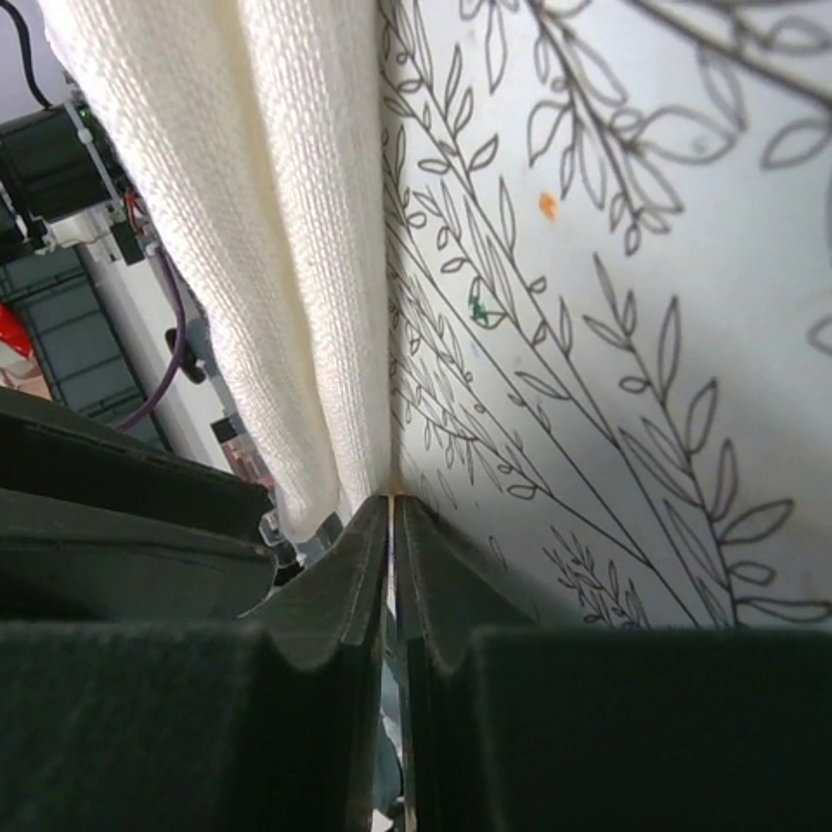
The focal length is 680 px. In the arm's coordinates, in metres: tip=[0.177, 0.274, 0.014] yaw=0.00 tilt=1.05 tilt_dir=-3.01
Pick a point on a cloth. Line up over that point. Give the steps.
Cloth: pixel (236, 108)
Going straight down, the gripper lands at: (392, 510)
Offset right in the picture: about -0.008 m
Offset up in the picture: about 0.093 m
Picture right, in the arm's axes = (cos(yaw), sin(yaw)) = (cos(0.00), sin(0.00)) = (1.000, 0.000)
Picture up, in the arm's axes = (-sin(yaw), cos(yaw)) = (0.000, 1.000)
Move = offset right * picture right + offset up * picture up = -0.008 * (1.000, 0.000) + 0.093 * (0.000, 1.000) = (-0.008, 0.093) m
Goal = tip + move = (0.177, 0.274) + (-0.008, 0.093) = (0.169, 0.367) m
Length of the move = sqrt((-0.008)^2 + 0.093^2) = 0.093 m
Lined up to begin with (within 0.02 m)? 0.093 >= 0.02, so no
